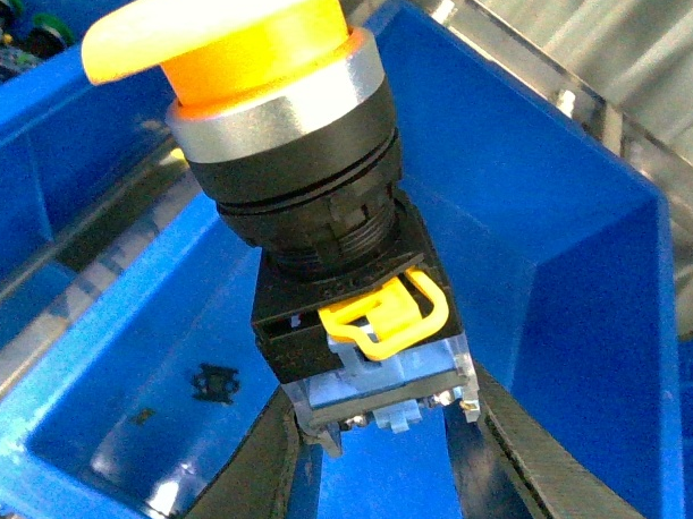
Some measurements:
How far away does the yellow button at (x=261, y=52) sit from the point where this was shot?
about 5.6 centimeters
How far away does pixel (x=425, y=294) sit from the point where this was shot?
about 6.8 centimeters
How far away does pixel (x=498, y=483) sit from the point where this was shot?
about 6.9 centimeters
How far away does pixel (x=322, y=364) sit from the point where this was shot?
about 7.2 centimeters
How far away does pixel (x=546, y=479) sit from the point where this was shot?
about 6.3 centimeters
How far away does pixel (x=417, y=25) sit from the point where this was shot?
about 43.3 centimeters
